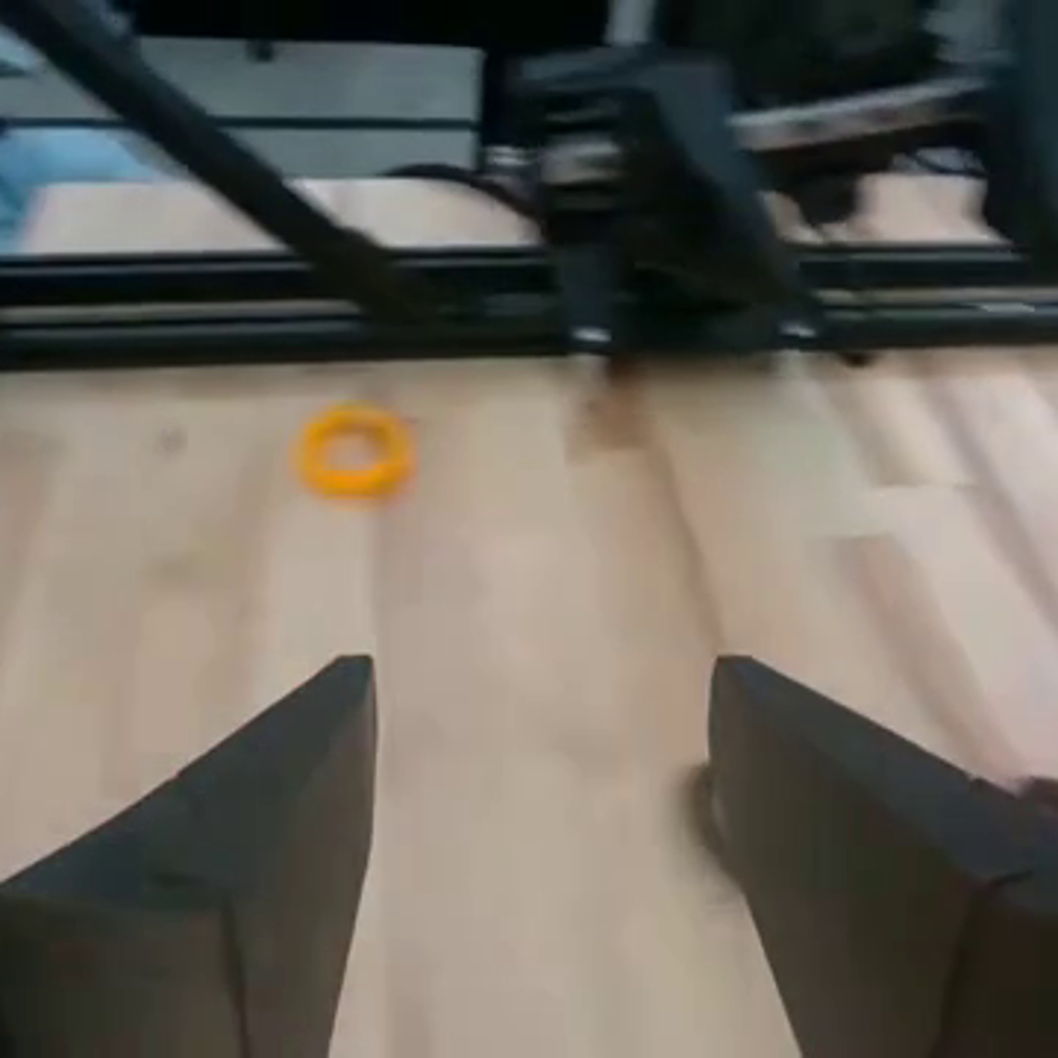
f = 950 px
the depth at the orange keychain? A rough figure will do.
approx. 45cm
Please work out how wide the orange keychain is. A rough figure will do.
approx. 5cm
